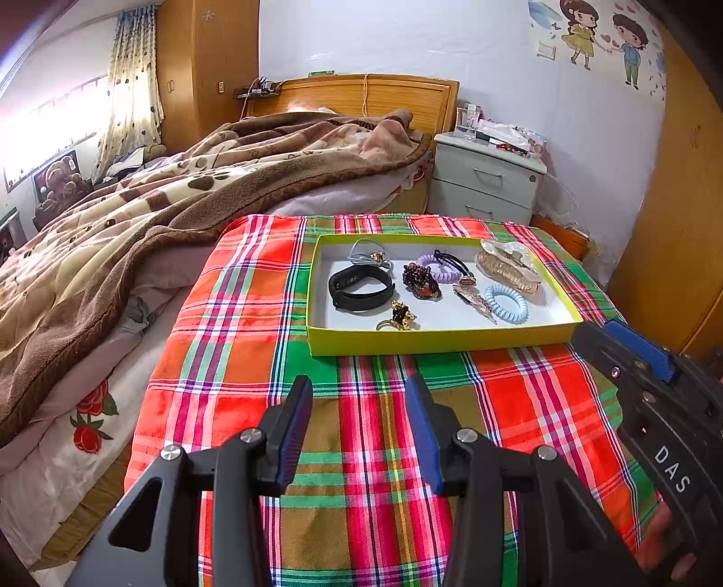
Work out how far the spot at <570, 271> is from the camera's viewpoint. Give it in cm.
About 34.4 centimeters.
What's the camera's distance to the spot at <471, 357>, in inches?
About 9.2 inches.
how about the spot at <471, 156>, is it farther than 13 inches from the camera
Yes.
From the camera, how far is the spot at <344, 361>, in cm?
The depth is 22.8 centimeters.
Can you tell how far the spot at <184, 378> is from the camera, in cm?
19.9 centimeters, roughly.
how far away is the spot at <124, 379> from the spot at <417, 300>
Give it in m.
Roughly 0.440 meters in a straight line.
